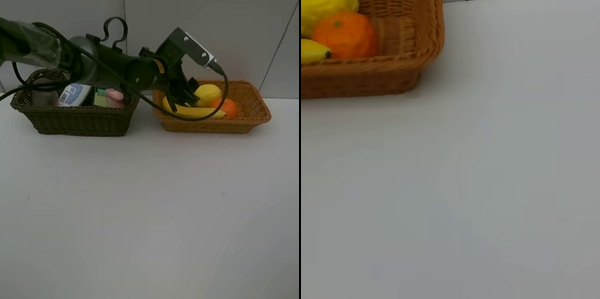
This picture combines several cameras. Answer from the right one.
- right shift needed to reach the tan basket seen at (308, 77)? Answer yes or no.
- no
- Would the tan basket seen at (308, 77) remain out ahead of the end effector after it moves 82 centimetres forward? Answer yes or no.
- no
